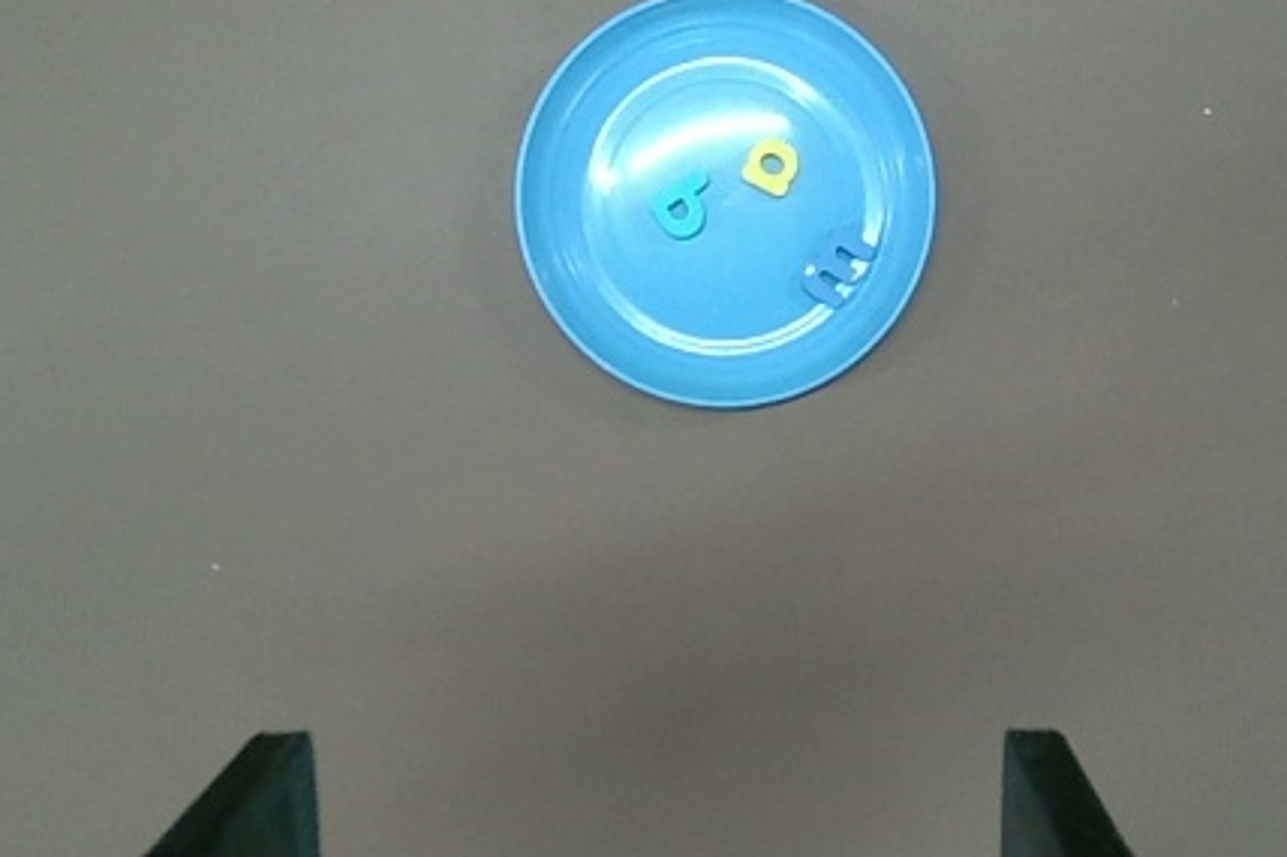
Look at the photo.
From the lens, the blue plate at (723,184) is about 56.5 cm away.
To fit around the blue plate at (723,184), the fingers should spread 19.9 cm.
